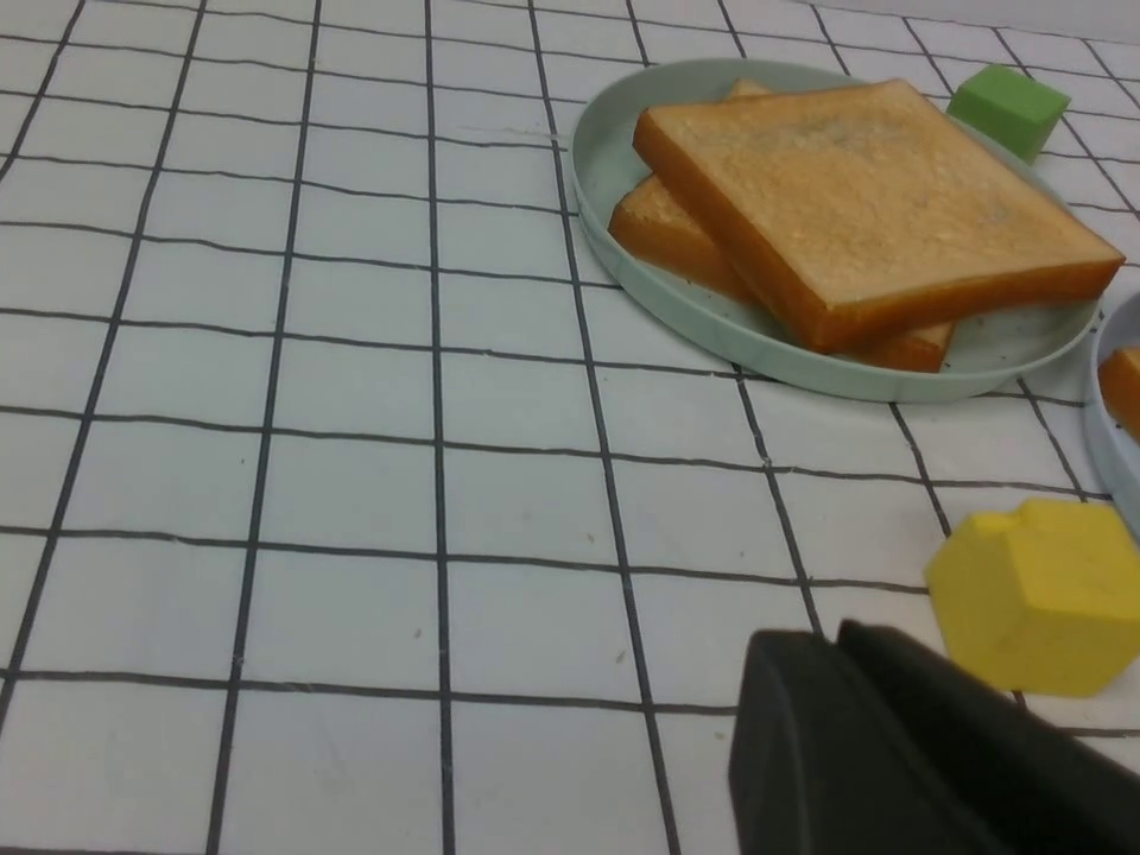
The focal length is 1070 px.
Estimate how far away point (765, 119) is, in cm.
36.7
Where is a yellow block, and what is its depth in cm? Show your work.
Position in the image: (1044, 594)
Opposite edges: (1016, 508), (1079, 697)
Size in the image = sqrt((1079 - 1016)^2 + (697 - 508)^2) = 199 px
Actual size ≈ 4.8 cm
Distance = focal length * actual size / size in the image = 1070 * 4.8 / 199 = 25.8 cm
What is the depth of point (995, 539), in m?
0.26
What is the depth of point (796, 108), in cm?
37.4
